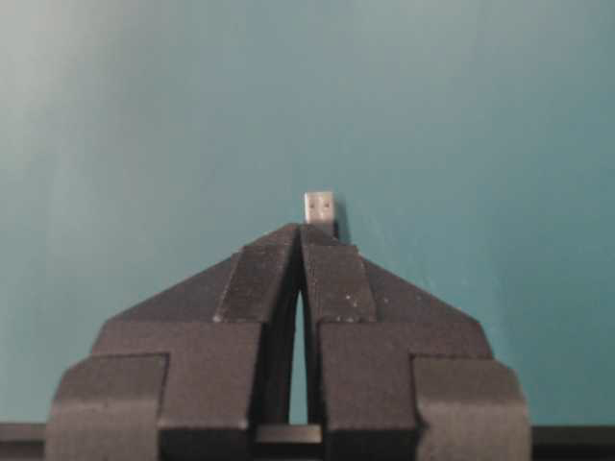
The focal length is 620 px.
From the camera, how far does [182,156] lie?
0.996 ft

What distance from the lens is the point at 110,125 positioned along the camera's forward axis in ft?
1.047

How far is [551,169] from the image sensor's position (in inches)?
10.21

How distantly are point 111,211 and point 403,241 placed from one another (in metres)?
0.139

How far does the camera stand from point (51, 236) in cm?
30.1

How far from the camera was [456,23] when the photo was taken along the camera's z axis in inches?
11.88

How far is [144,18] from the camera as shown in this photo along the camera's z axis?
34.0cm

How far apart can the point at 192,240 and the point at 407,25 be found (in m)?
0.149

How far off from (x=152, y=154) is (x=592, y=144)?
0.200m

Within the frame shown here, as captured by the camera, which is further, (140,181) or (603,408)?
(140,181)

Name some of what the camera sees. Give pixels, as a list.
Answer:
- USB cable (319, 208)

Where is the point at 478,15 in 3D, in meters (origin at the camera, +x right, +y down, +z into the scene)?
(0.084, -0.108, 0.301)

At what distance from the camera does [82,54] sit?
341 mm

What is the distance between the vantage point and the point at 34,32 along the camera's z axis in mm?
354

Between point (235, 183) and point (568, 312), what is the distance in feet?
0.500

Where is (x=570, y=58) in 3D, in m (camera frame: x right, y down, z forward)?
(0.119, -0.081, 0.278)
